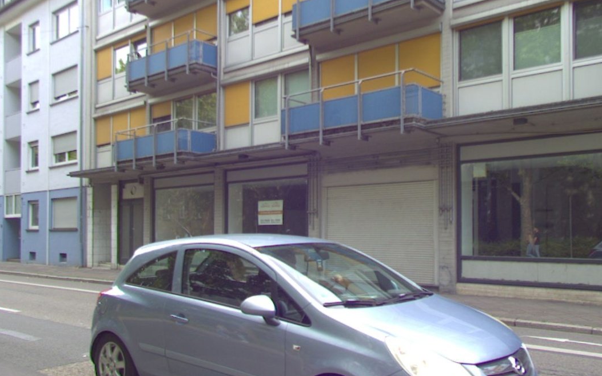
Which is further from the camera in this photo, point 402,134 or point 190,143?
point 190,143

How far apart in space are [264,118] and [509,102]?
7402mm

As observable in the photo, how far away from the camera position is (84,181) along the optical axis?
2395 cm

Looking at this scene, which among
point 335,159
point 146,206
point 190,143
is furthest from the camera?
point 146,206

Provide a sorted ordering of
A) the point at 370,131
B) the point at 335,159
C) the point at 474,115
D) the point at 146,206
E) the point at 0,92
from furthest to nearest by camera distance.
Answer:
1. the point at 0,92
2. the point at 146,206
3. the point at 335,159
4. the point at 370,131
5. the point at 474,115

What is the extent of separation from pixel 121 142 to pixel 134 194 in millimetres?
2648

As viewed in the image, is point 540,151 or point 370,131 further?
point 370,131

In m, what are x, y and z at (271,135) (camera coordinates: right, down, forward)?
(-0.85, -1.50, 17.00)

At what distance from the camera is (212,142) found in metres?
18.3

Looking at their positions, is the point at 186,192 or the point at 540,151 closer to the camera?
the point at 540,151

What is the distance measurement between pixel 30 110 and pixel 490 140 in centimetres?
2347

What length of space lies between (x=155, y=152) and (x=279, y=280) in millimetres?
13853

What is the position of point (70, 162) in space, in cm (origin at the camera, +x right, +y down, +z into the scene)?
(-1005, -105, 2509)

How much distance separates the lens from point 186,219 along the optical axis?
22.0 meters

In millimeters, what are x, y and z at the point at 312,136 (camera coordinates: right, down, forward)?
(276, -1201, 14006)

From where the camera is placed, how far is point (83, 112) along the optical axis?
24.2 meters

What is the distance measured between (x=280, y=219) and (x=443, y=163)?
17.8ft

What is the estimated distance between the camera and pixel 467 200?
1319 centimetres

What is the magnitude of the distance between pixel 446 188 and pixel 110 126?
14909mm

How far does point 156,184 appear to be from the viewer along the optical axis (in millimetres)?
20723

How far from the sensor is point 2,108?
30066mm

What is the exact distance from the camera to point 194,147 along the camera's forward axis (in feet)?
58.3

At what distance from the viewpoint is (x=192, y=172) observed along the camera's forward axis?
63.1 feet
